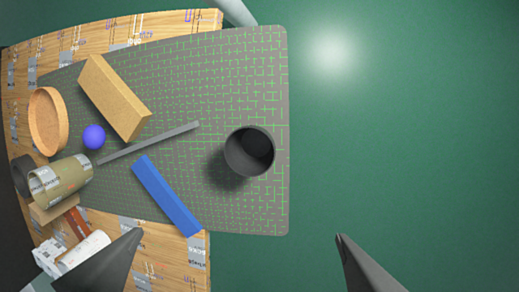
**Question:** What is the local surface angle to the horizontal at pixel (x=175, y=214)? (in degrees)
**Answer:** 0 degrees

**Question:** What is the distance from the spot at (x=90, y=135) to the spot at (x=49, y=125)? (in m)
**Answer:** 0.195 metres

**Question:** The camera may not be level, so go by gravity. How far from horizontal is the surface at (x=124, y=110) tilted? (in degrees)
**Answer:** 0 degrees

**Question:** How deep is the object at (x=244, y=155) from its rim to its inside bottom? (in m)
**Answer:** 0.043 metres

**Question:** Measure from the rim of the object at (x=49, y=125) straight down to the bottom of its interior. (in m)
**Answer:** 0.020 metres

